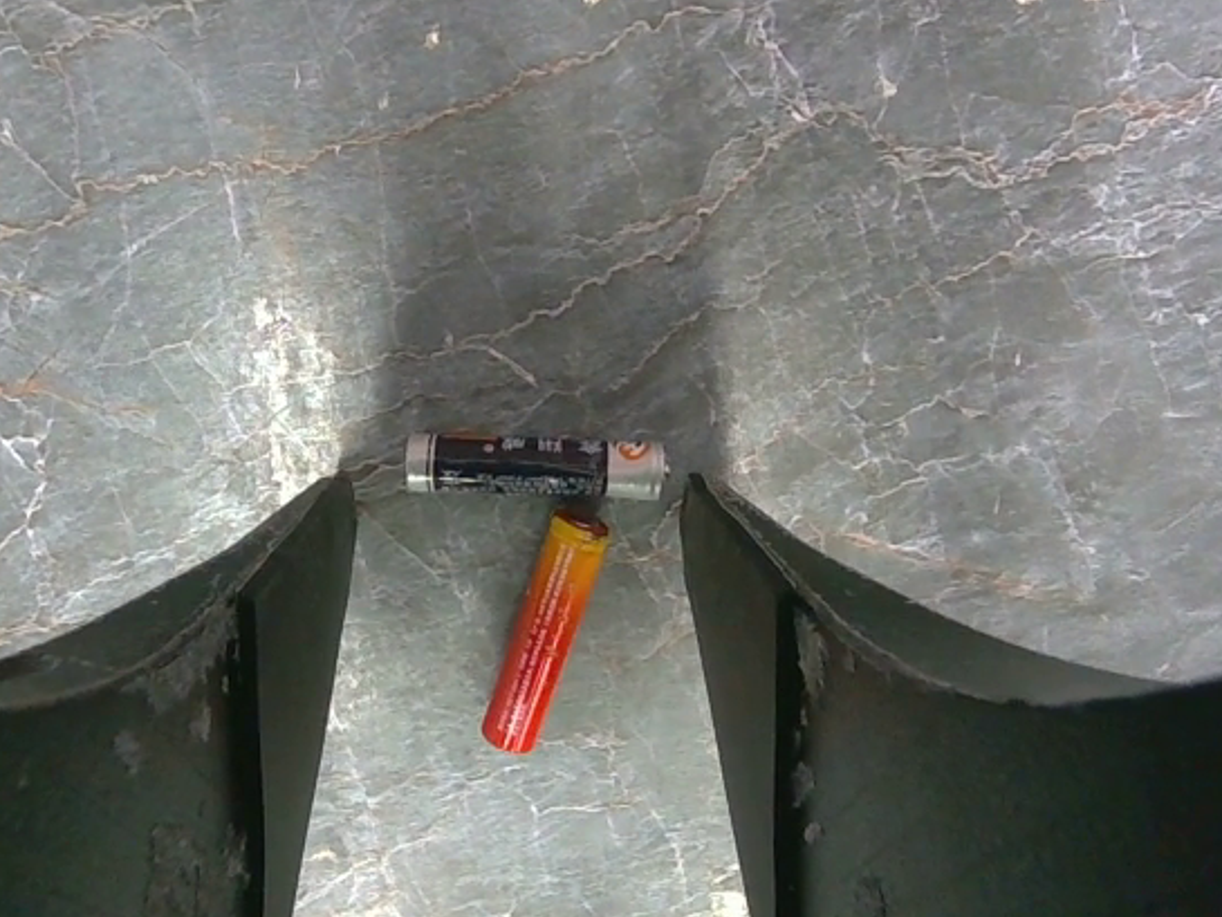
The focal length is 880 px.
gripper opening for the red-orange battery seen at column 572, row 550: 10 millimetres
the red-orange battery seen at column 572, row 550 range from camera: 145 millimetres
